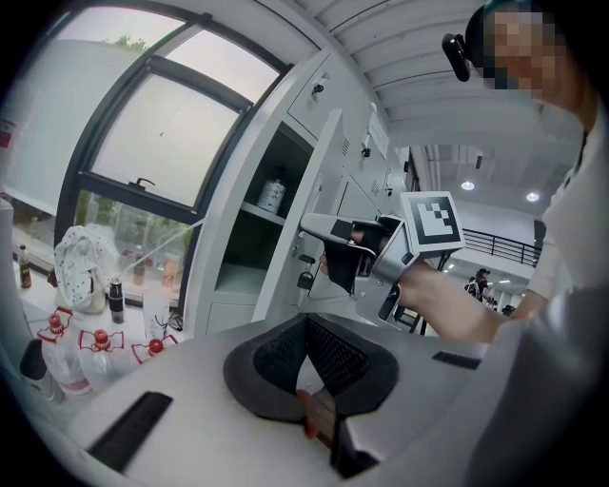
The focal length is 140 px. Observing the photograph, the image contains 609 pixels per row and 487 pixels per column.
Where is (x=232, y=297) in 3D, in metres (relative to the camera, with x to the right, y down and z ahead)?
(-0.167, 0.125, 0.299)

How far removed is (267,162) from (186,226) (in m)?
0.687

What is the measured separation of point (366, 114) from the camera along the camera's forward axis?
472 millimetres

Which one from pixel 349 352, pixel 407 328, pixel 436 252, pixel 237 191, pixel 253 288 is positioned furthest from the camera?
pixel 407 328

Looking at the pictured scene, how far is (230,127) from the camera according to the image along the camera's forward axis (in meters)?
0.746

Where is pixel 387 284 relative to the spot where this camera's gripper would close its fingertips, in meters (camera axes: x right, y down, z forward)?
(0.080, -0.009, 0.027)

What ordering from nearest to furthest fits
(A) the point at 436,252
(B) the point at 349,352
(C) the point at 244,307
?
(B) the point at 349,352 < (A) the point at 436,252 < (C) the point at 244,307

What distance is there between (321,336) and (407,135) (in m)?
2.031

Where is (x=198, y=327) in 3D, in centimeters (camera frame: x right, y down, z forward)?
(-24.1, 19.1, 25.3)

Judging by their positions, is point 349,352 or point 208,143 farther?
point 208,143

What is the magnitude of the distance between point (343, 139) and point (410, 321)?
9.091ft

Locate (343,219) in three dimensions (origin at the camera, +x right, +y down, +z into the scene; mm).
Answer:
(44, -28, 162)

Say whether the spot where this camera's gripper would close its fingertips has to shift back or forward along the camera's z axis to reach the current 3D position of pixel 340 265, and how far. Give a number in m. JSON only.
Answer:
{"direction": "forward", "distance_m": 0.089}

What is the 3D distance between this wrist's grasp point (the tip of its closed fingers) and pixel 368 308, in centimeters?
7.5

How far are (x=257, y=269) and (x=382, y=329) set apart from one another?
1.854 feet

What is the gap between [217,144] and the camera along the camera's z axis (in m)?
0.731

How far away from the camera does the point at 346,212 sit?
0.497 meters

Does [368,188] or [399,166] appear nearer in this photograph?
[368,188]

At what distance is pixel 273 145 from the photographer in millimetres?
362

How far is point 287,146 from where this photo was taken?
1.189 feet

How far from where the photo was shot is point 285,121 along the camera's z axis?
0.931ft

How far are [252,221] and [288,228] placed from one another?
0.549 meters

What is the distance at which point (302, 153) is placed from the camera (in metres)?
0.382

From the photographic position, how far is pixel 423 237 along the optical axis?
114 millimetres

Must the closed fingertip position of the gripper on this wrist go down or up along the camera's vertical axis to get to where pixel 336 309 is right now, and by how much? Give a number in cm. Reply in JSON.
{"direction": "down", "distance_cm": 24.7}

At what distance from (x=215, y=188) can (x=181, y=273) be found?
1.933 feet
